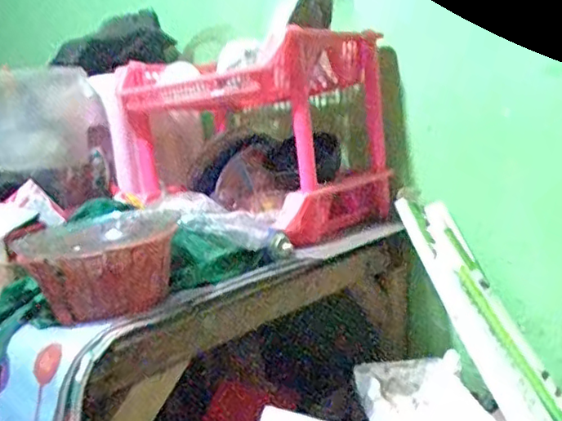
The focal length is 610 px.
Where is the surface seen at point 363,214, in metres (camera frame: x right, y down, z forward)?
(0.146, 0.008, 1.074)

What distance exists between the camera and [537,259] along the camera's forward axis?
1.046m

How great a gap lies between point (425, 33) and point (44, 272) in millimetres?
765

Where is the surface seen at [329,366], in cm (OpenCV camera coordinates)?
(8.5, 27.4, 106.9)

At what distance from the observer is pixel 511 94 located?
42.38 inches

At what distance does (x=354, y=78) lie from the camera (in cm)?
113.3

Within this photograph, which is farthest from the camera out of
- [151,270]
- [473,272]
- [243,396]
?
[473,272]

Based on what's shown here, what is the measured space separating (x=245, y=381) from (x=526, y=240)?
0.541 meters

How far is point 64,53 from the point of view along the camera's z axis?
3.679 feet

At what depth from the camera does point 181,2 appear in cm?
125.8

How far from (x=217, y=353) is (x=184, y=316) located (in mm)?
102

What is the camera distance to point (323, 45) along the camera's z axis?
41.54 inches

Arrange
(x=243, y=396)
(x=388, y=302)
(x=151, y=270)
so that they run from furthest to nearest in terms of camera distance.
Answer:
(x=388, y=302) > (x=243, y=396) > (x=151, y=270)

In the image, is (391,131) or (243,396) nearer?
(243,396)

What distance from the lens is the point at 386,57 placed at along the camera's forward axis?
112.3 centimetres

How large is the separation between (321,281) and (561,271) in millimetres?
407

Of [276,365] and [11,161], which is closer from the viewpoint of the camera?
[276,365]

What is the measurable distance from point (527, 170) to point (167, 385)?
70.8cm

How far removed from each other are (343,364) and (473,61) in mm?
591

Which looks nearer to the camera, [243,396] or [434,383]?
[243,396]

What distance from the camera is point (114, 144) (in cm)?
121.8

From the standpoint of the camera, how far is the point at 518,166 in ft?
3.526

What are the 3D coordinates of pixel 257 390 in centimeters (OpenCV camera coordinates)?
(-3.6, 28.1, 95.4)
